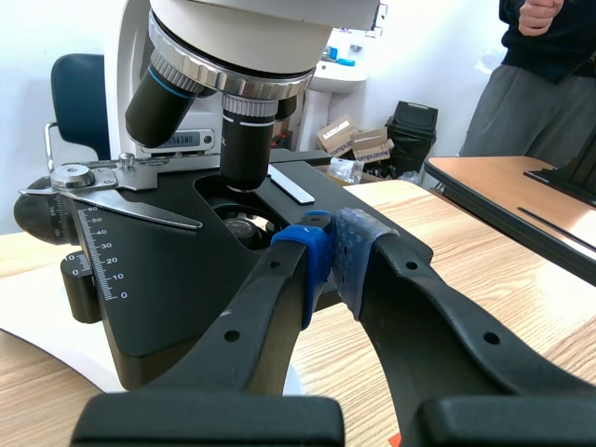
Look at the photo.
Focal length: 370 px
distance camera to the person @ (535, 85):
1.00 meters.
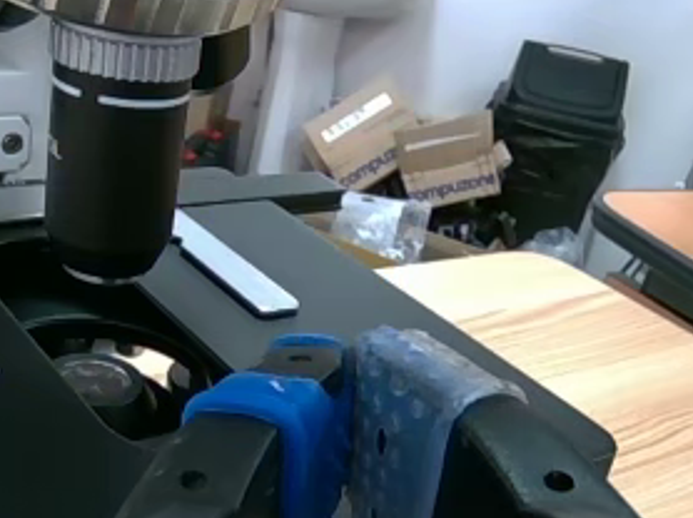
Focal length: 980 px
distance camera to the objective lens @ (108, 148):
0.15 meters.
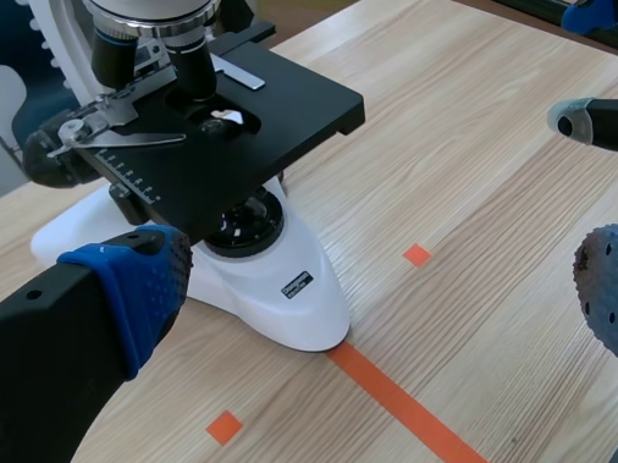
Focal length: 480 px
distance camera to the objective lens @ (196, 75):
0.27 meters.
